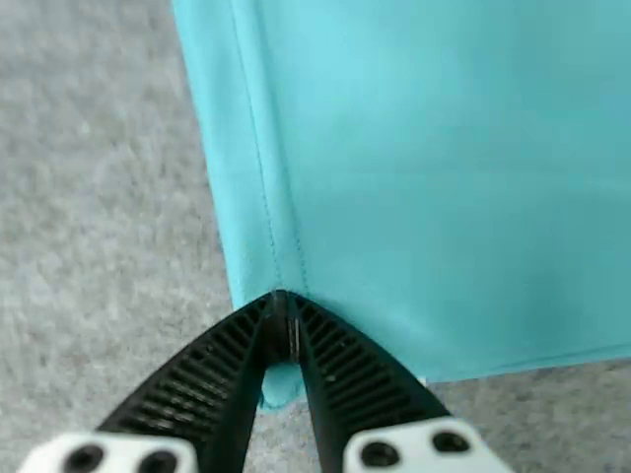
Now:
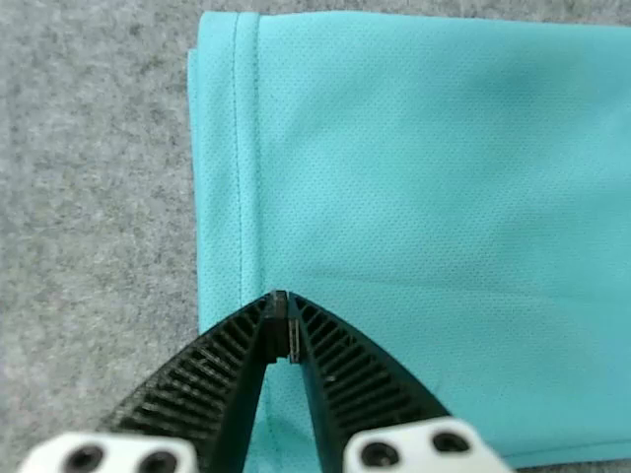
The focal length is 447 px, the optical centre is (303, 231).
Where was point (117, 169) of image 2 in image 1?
[92, 68]
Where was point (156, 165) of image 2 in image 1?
[136, 57]
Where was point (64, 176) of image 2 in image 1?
[32, 84]
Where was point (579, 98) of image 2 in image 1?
out of view
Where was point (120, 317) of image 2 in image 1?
[136, 238]
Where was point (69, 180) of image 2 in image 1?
[39, 88]
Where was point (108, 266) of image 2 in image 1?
[110, 185]
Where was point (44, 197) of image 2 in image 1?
[17, 112]
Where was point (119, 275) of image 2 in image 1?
[124, 194]
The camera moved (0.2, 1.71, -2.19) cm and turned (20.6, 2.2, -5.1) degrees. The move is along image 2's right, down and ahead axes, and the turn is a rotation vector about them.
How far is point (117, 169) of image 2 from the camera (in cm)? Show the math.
Match in image 1: (92, 68)
Lens distortion: small
Corrected for the turn = (92, 68) rotated by (-20.6, -2.2, 5.1) degrees = (93, 216)
Disparity in y = 216 - 169 = 47 px
Pixels from centre = 216 - 231 = -15 px
Depth = (focal length · move down - pixels from centre · move ahead) / disparity = (447 · 1.71 - (-15) · (-2.19)) / 47 = (764.37 - 32.85) / 47 = 731.52 / 47 = 15.6 cm
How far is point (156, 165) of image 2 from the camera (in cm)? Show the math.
Match in image 1: (136, 57)
Lens distortion: small
Corrected for the turn = (136, 57) rotated by (-20.6, -2.2, 5.1) degrees = (138, 211)
Disparity in y = 211 - 165 = 46 px
Pixels from centre = 211 - 231 = -20 px
Depth = (focal length · move down - pixels from centre · move ahead) / disparity = (447 · 1.71 - (-20) · (-2.19)) / 46 = (764.37 - 43.8) / 46 = 720.57 / 46 = 15.7 cm
